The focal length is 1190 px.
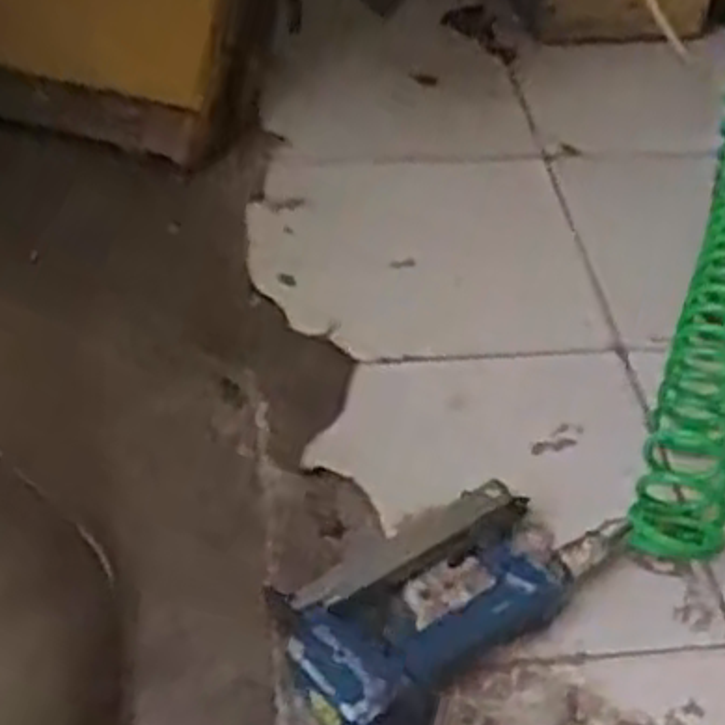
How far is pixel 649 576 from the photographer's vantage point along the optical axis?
77.2 centimetres

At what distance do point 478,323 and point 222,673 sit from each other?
0.368 meters

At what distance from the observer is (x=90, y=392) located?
0.861 metres

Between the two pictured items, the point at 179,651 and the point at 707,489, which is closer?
the point at 179,651

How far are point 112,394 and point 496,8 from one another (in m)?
0.628

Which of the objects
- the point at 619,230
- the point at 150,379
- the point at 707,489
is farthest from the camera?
the point at 619,230

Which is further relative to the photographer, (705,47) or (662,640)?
(705,47)

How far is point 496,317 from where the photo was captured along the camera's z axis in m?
0.959

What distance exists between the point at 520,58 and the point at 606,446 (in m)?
0.601

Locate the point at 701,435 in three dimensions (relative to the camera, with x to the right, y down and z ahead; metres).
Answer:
(0.247, 0.053, 0.858)

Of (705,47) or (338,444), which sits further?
(705,47)

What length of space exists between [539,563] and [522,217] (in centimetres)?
39.2

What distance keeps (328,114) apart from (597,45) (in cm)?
31.7

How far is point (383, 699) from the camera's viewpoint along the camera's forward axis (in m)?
0.664

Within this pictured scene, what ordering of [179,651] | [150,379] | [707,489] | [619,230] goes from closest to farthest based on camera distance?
1. [179,651]
2. [707,489]
3. [150,379]
4. [619,230]

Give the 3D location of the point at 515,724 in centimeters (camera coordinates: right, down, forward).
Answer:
(9.1, 21.5, 69.0)

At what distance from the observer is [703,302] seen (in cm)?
94.6

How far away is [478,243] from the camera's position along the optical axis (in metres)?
1.027

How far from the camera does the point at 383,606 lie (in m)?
0.762

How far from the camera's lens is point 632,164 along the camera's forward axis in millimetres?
1154

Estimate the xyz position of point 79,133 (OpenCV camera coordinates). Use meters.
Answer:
(-0.255, -0.205, 1.118)

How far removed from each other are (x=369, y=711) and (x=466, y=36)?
0.829 m

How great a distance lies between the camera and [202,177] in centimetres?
111.2
